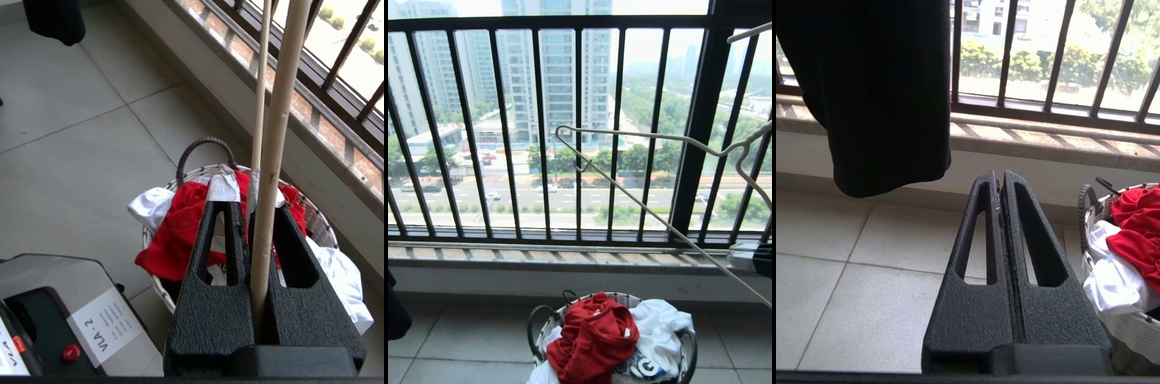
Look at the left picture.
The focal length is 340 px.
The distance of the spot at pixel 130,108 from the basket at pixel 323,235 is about 833 mm.
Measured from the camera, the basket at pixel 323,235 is 657 mm away.
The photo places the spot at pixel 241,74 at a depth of 1006 mm.
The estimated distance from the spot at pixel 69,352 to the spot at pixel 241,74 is 817 mm.
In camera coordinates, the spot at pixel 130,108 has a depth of 1233 mm.
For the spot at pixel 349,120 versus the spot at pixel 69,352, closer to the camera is the spot at pixel 69,352.
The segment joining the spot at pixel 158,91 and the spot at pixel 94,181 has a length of 444 mm.
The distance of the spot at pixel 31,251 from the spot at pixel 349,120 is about 891 mm.
